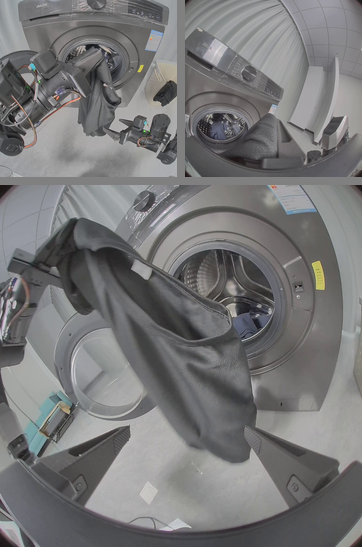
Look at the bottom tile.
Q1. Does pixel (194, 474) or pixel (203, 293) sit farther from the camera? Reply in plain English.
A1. Looks like pixel (203, 293).

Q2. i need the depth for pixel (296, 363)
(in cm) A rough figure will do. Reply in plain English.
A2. Around 24 cm.

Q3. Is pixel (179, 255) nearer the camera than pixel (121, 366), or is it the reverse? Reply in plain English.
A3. Looks like pixel (179, 255).

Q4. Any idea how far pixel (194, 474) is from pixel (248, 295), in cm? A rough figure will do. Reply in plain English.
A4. roughly 78 cm

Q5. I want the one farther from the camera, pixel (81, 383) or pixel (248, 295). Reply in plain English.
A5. Pixel (248, 295) is deeper.

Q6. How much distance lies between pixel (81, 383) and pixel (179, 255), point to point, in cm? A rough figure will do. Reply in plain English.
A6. About 49 cm apart.

